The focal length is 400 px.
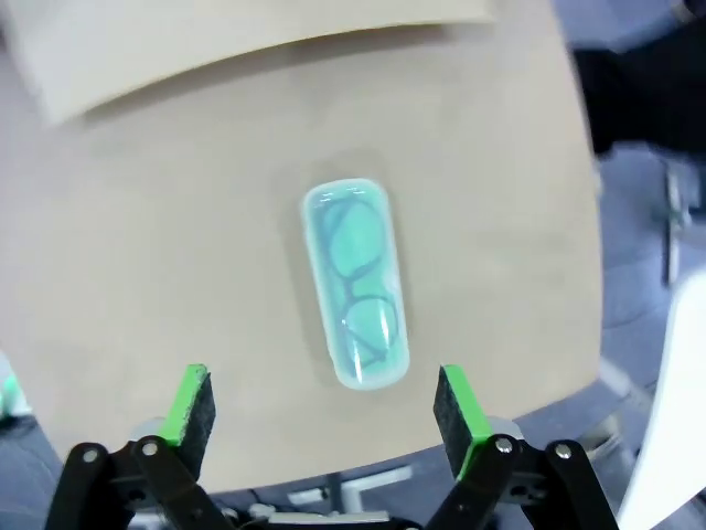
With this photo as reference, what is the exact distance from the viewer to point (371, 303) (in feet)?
0.954

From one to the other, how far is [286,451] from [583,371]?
0.317 metres

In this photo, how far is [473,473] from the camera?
0.268 feet

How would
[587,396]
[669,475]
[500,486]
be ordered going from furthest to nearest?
1. [587,396]
2. [669,475]
3. [500,486]

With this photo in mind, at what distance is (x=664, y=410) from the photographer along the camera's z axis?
1.449 ft

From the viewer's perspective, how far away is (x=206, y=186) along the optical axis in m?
0.278

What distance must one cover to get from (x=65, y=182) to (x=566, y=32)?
1.563 metres

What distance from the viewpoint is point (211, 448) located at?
1.095ft

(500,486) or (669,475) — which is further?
(669,475)

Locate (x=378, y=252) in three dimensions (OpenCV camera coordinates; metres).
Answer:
(0.018, -0.014, 0.286)

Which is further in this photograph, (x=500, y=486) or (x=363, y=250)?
(x=363, y=250)

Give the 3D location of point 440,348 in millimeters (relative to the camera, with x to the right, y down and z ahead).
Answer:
(76, 66, 337)

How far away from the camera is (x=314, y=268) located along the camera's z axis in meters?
0.284

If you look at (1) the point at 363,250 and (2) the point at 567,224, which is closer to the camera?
(1) the point at 363,250

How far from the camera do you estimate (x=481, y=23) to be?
0.273 meters

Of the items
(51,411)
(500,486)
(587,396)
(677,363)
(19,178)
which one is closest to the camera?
(500,486)

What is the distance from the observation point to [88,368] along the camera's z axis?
0.300 meters

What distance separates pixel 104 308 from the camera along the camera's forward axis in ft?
0.947

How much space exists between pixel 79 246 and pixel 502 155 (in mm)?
356

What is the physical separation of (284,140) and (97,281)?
191mm

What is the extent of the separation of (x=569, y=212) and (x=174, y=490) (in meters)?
0.359

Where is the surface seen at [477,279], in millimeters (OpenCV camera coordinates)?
(104, 6, 326)

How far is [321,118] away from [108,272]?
20.9 cm
